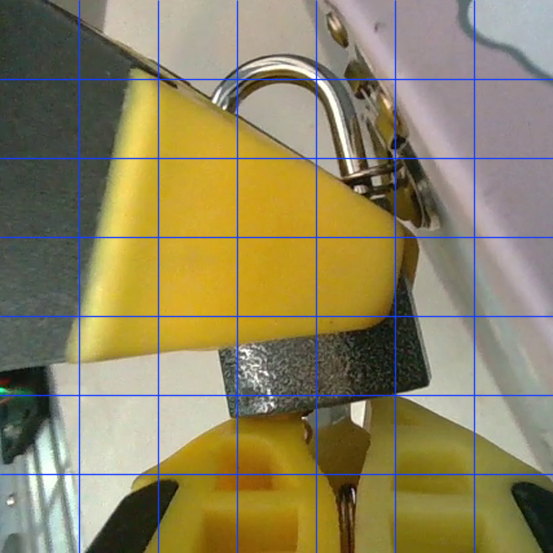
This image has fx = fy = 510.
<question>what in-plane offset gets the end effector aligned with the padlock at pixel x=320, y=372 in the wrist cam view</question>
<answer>left by 0.2 in, up by 0.7 in</answer>
